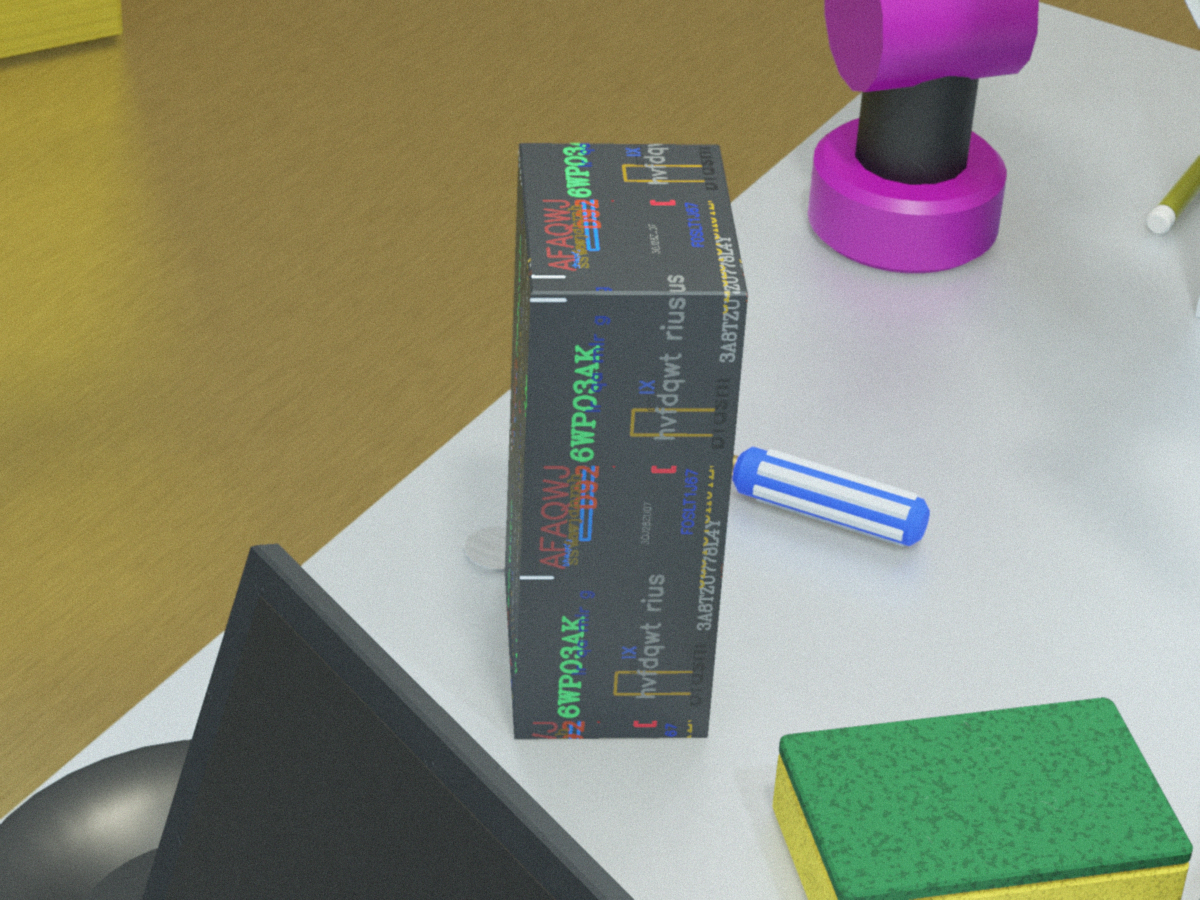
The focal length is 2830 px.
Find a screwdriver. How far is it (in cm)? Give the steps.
Position in the image: (831, 496)
Opposite edges: (821, 520), (837, 470)
Apparent span = √((837 − 821)² + (520 − 470)²) = 52 px
Real span ≈ 1.9 cm
Distance = focal length × real span / apparent span = 2830 × 1.9 / 52 = 103.4 cm
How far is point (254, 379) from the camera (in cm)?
252.8
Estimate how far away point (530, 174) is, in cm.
88.5
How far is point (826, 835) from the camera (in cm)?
86.0
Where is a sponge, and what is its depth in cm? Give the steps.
Position in the image: (980, 809)
Opposite edges: (773, 798), (1166, 798)
Apparent span = 1166 − 773 = 393 px
Real span ≈ 12.3 cm
Distance = focal length × real span / apparent span = 2830 × 12.3 / 393 = 88.6 cm
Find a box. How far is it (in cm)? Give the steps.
Position in the image: (620, 437)
Opposite edges: (616, 738), (635, 144)
Apparent span = √((635 − 616)² + (738 − 144)²) = 594 px
Real span ≈ 19.6 cm
Distance = focal length × real span / apparent span = 2830 × 19.6 / 594 = 93.4 cm
